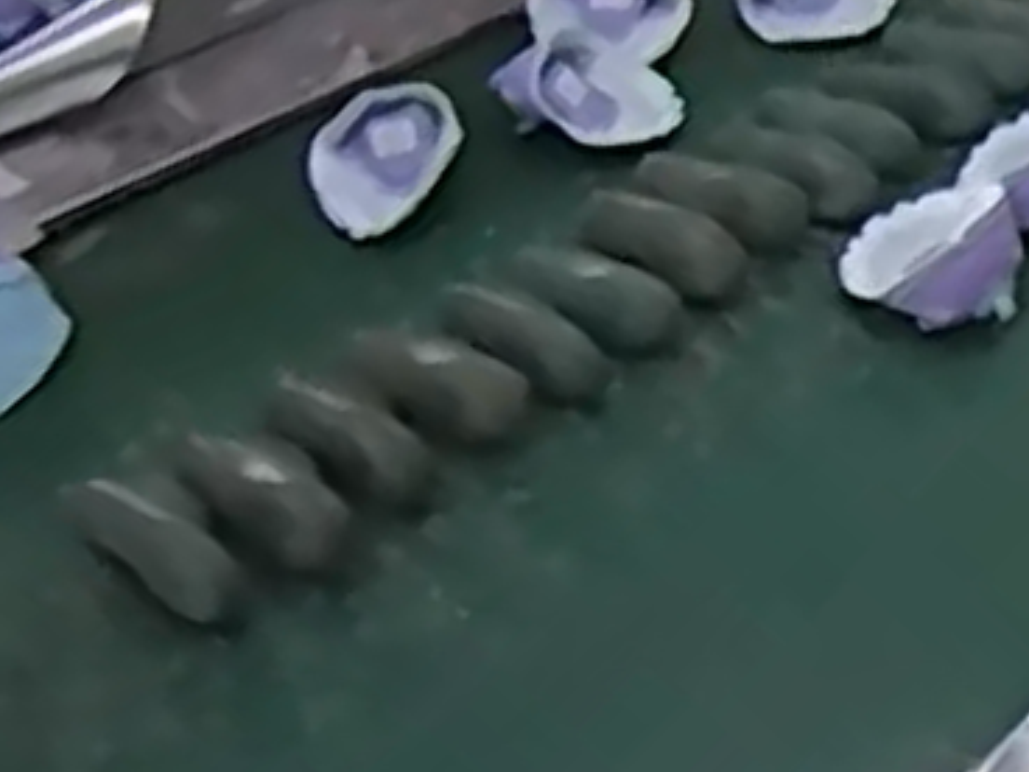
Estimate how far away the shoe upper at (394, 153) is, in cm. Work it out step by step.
Endpoints: (322, 216), (448, 96)
True span ≈ 13.3 cm
Apparent span = √((448 − 322)² + (216 − 96)²) = 174 px
Focal length ≈ 1870 px
Depth = focal length × true span ÷ apparent span = 1870 × 13.3 ÷ 174 = 142.9 cm
